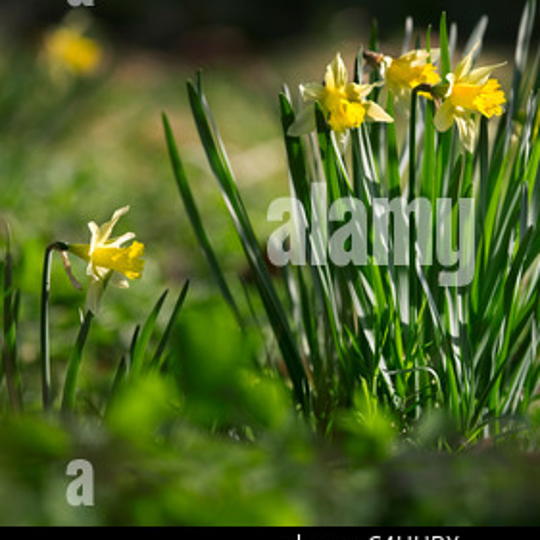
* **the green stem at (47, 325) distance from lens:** 32 inches
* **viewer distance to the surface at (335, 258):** 34 inches
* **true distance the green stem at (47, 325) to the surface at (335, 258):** 7 inches
